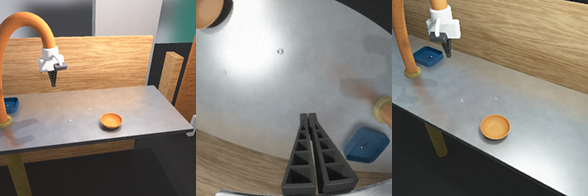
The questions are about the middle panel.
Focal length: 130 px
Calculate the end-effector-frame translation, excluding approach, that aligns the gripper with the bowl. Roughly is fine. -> Shift it 10 inches to the left and 8 inches up.
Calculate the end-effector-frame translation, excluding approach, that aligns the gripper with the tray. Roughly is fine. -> Shift it 11 inches to the right and 11 inches down.
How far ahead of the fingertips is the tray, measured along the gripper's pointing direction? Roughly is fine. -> 8 inches or so.
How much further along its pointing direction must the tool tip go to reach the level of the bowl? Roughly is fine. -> 8 inches forward.
